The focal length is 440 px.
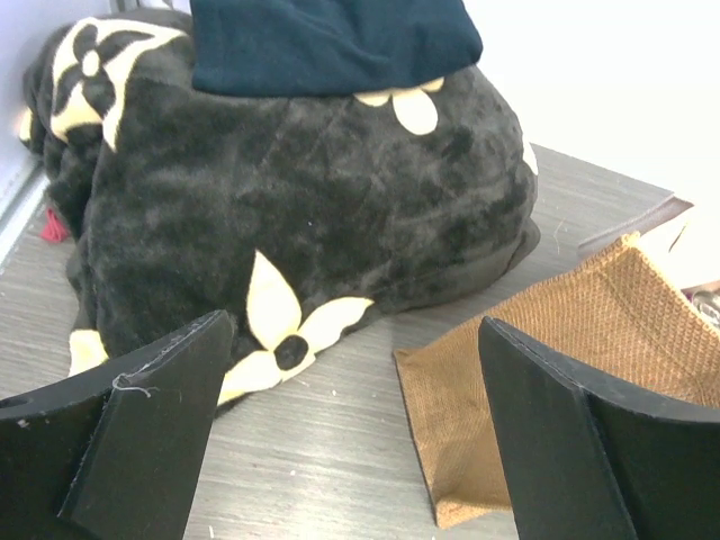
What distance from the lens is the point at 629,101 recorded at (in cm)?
59.3

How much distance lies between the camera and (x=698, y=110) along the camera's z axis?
59.2 centimetres

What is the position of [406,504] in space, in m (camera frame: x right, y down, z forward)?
(0.039, 0.192, 0.361)

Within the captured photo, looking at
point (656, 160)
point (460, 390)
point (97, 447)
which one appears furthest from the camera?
point (656, 160)

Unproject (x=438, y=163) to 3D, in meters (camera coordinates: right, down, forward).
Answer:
(0.068, -0.094, 0.382)

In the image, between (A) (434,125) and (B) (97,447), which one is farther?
(A) (434,125)

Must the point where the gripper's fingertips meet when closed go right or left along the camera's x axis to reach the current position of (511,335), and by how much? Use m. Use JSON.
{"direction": "right", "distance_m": 0.044}

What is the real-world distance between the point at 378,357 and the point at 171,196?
8.91 inches

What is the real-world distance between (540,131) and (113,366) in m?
0.683

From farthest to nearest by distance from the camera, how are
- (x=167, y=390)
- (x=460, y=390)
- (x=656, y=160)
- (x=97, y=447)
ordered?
1. (x=656, y=160)
2. (x=460, y=390)
3. (x=167, y=390)
4. (x=97, y=447)

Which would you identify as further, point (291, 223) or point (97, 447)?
point (291, 223)

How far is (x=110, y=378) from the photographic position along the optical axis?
8.7 cm

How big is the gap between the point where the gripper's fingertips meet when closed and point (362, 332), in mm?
275

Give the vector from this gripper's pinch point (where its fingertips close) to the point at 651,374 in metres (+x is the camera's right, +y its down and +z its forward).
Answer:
(0.145, 0.033, 0.064)

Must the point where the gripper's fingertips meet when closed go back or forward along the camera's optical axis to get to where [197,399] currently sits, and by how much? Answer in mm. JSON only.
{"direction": "back", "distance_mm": 30}

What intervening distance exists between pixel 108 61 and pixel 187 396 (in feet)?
1.131

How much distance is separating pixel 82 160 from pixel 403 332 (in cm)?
31.9

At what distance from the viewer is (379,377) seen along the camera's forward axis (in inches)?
15.99

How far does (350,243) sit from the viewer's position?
1.144 ft

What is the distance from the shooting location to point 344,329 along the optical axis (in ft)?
1.287

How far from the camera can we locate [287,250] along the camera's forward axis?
327 mm

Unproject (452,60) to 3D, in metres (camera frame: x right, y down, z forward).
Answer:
(0.076, -0.173, 0.358)

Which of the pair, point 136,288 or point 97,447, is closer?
point 97,447

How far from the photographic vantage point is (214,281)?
309mm

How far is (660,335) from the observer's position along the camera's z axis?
0.200 metres

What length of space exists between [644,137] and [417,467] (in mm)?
578

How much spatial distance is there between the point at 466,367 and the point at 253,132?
0.240 meters
